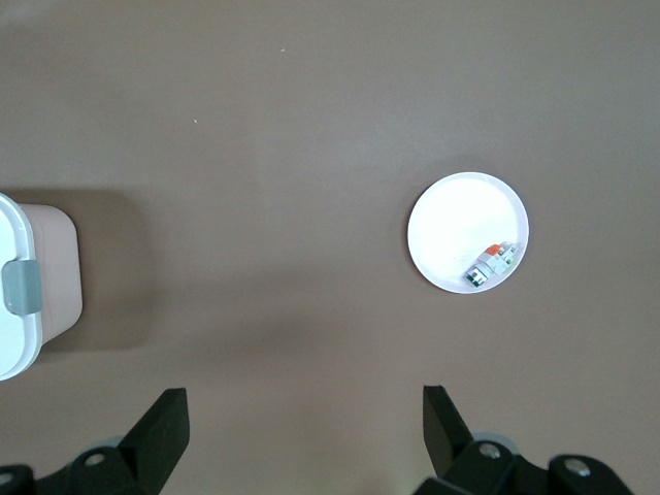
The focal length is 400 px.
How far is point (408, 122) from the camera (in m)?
0.602
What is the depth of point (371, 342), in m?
0.640
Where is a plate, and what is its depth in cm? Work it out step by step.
Position in the image: (468, 211)
Edges: (407, 233), (528, 233)
Span in pixels = 528 - 407 = 121 px
Real span: about 18.6 cm
Distance from the camera = focal length * real span / span in pixels = 400 * 18.6 / 121 = 61.5 cm
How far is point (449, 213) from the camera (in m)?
0.612
